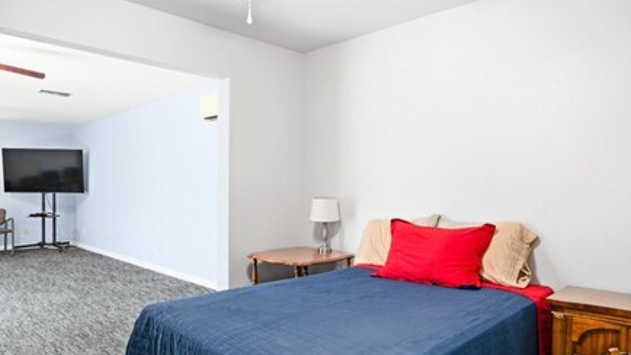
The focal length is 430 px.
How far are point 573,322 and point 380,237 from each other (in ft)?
4.87

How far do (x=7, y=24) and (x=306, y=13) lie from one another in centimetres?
190

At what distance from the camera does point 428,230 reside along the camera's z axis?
9.16ft

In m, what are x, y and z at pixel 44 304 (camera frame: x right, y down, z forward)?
(-2.82, 1.33, 4.53)

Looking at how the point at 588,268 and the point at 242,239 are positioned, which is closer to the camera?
the point at 588,268

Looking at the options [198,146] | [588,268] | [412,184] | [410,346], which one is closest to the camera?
[410,346]

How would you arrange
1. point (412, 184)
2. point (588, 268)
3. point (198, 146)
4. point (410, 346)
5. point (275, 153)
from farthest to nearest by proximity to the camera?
point (198, 146) → point (275, 153) → point (412, 184) → point (588, 268) → point (410, 346)

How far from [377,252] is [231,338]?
5.88ft

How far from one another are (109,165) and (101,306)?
396 centimetres

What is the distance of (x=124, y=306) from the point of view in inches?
175

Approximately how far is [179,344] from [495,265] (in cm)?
187

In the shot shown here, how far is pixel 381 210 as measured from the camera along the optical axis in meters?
3.61

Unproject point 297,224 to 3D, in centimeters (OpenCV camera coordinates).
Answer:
(-18, 48, 427)

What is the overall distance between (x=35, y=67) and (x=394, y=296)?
14.9ft

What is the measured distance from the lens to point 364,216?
3.74 meters

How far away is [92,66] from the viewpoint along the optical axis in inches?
181

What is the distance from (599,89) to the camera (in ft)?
8.11

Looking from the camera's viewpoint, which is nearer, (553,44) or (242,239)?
(553,44)

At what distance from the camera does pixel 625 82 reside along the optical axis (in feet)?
7.81

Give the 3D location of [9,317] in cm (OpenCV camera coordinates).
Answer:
(-287, 132, 409)

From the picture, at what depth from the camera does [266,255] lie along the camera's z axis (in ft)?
12.0

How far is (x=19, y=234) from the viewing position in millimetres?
8579
